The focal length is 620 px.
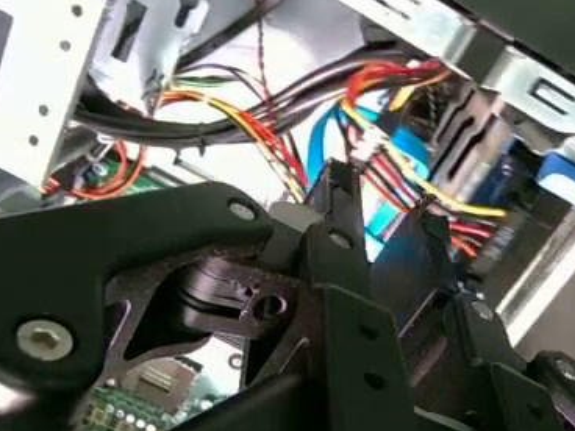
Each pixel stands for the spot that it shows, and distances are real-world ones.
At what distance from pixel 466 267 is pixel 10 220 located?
0.461ft

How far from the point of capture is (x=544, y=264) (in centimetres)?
19.3

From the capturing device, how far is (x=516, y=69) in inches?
6.25

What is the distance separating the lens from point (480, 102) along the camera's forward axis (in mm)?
242

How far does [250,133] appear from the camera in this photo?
0.282 meters

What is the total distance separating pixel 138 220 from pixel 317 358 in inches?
1.35

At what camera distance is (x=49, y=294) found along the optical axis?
0.244 feet

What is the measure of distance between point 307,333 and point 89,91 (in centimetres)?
17.8

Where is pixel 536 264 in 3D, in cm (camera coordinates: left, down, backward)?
(-8.0, 1.6, -19.3)

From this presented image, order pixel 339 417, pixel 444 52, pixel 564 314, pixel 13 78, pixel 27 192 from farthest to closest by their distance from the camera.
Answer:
pixel 27 192
pixel 564 314
pixel 13 78
pixel 444 52
pixel 339 417

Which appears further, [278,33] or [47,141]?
[278,33]

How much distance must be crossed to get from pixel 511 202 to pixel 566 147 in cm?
2.3

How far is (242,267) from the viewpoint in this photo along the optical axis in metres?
0.106

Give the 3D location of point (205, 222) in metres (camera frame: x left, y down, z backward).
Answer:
(0.013, 0.001, -0.103)

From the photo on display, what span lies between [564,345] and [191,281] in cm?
24.0

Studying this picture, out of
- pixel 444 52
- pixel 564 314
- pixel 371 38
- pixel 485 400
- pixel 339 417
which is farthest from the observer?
pixel 564 314

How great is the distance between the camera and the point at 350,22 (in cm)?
32.2

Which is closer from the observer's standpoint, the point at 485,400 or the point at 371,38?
the point at 485,400

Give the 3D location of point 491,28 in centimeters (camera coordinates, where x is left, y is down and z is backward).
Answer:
(-5.2, -4.7, -15.6)

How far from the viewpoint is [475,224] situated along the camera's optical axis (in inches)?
7.46

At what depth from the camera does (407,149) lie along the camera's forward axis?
22.9cm

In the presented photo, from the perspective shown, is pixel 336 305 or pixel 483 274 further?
pixel 483 274

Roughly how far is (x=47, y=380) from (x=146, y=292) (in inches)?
1.15
